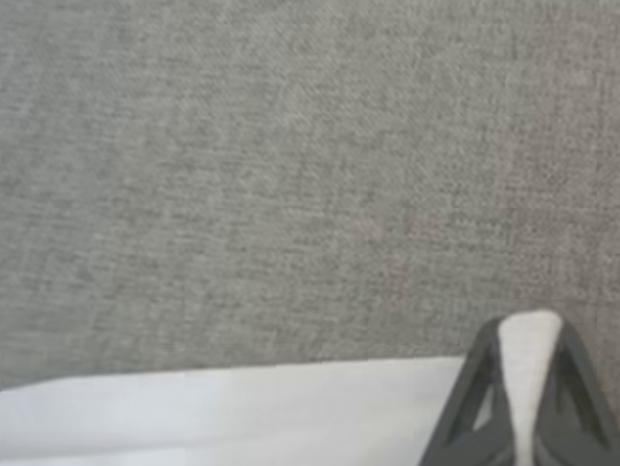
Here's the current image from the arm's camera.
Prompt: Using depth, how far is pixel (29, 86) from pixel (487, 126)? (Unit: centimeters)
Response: 7.9 cm

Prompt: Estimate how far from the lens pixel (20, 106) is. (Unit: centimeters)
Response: 13.8 cm

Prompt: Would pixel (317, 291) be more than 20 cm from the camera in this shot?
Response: nope

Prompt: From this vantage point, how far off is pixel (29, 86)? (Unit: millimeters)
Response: 140 mm

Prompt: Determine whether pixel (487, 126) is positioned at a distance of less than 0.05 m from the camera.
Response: nope

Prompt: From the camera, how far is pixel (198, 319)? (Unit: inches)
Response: 4.4 in

